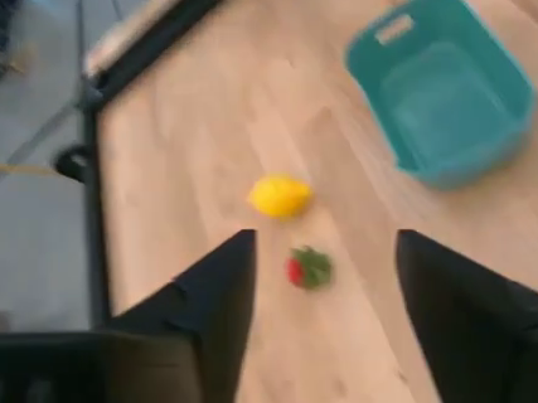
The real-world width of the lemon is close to 2.0 inches.
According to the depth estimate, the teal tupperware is 14.3 inches from the camera.
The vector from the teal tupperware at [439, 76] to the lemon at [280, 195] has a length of 7.0 inches.
